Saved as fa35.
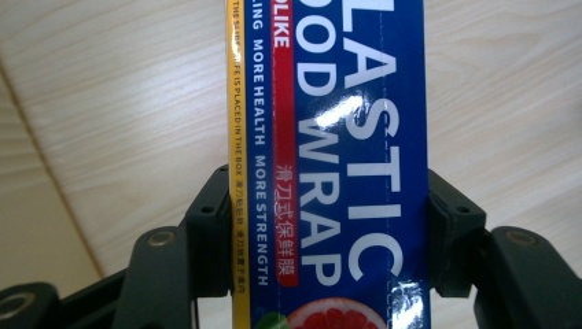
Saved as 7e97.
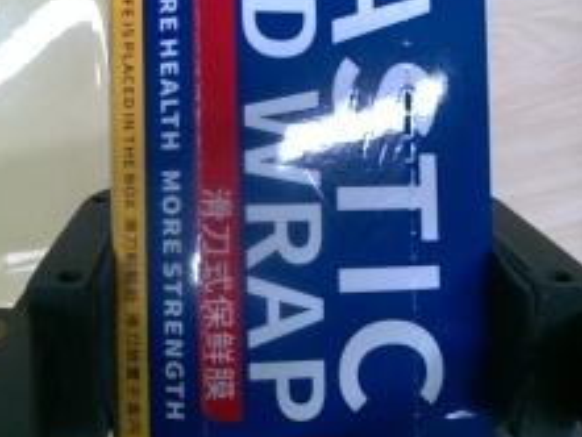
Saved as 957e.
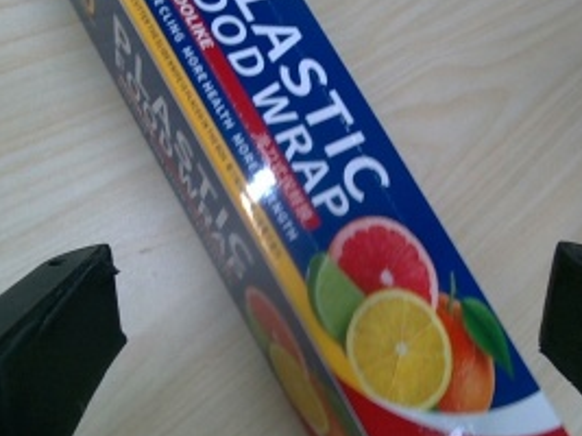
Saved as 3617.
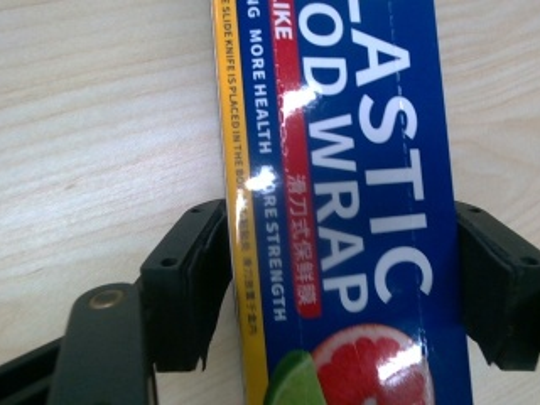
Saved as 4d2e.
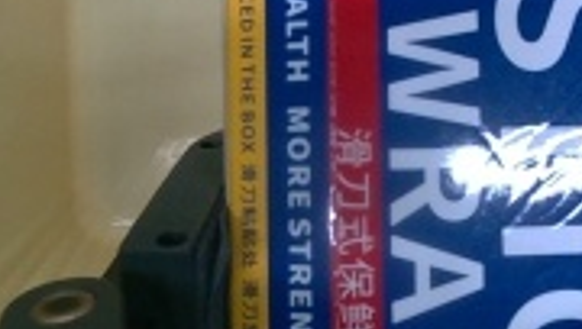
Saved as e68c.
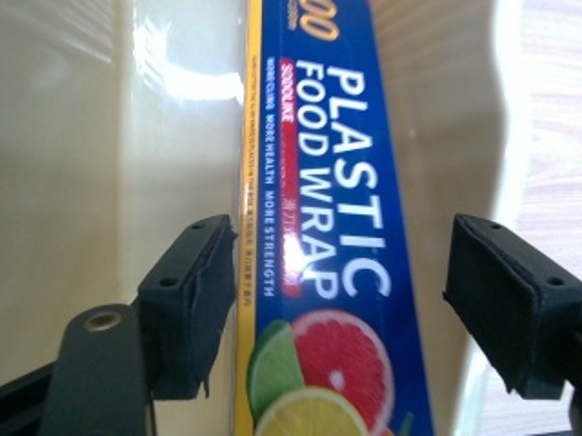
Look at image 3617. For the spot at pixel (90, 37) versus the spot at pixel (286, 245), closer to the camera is the spot at pixel (286, 245).
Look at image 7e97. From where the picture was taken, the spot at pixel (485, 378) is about 8.6 centimeters away.
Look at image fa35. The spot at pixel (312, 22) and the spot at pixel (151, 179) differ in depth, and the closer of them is the spot at pixel (312, 22).
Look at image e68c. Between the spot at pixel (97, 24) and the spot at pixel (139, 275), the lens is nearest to the spot at pixel (97, 24).
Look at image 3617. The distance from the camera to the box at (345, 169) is 7.9 centimeters.
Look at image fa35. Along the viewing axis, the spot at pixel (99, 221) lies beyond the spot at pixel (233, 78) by 11.9 centimeters.
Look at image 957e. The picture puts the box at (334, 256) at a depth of 12.3 centimeters.
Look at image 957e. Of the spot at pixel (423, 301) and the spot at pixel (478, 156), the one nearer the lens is the spot at pixel (423, 301).
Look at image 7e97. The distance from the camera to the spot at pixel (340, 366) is 8.1 centimeters.
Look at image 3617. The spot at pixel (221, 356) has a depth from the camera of 12.4 centimeters.
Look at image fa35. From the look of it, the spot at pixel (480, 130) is 23.1 centimeters from the camera.
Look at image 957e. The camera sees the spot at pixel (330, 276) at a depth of 12.1 centimeters.
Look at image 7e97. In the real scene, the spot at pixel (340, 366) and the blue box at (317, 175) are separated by 2.7 centimeters, point to point.
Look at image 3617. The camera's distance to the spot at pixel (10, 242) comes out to 11.6 centimeters.
